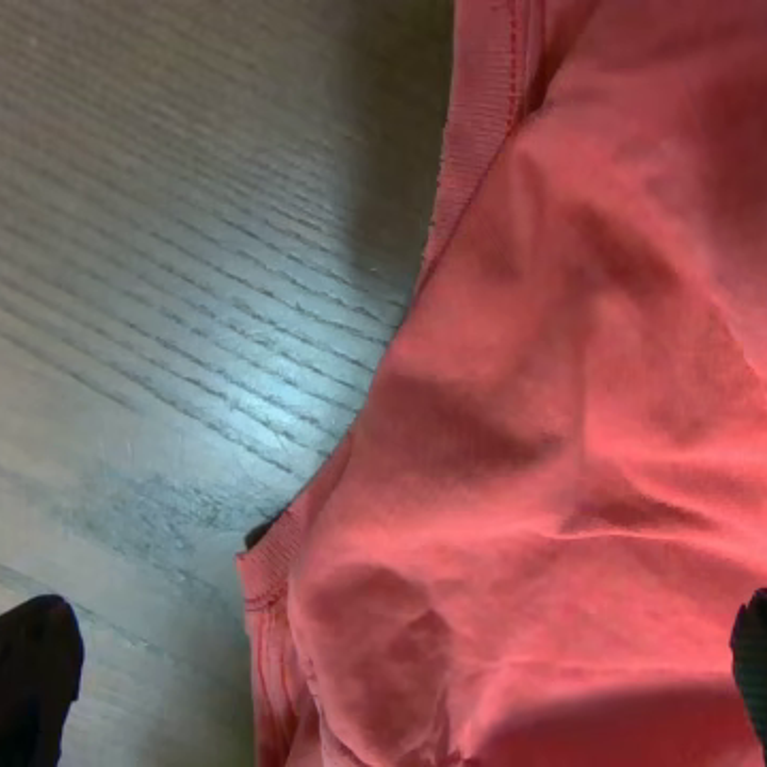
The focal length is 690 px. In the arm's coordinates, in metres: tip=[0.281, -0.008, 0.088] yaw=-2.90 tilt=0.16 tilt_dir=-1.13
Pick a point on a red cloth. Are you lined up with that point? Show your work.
Red cloth: pixel (727, 393)
Going straight down, the gripper lands at: (414, 420)
Offset right in the picture ≈ 0.075 m
Offset up in the picture ≈ 0.010 m
Picture right, in the arm's axes = (cos(yaw), sin(yaw)) = (cos(-2.90), sin(-2.90)) = (-0.971, -0.239)
Picture up, in the arm's axes = (-sin(yaw), cos(yaw)) = (0.239, -0.971)
Move = offset right × picture right + offset up × picture up = 0.075 × (-0.971, -0.239) + 0.010 × (0.239, -0.971) = (-0.070, -0.028) m
Goal = tip + move = (0.281, -0.008) + (-0.070, -0.028) = (0.211, -0.036) m
Distance to move = √((-0.070)² + (-0.028)²) = 0.075 m
Lined up (within 0.02 m)? 0.075 ≥ 0.02, so no
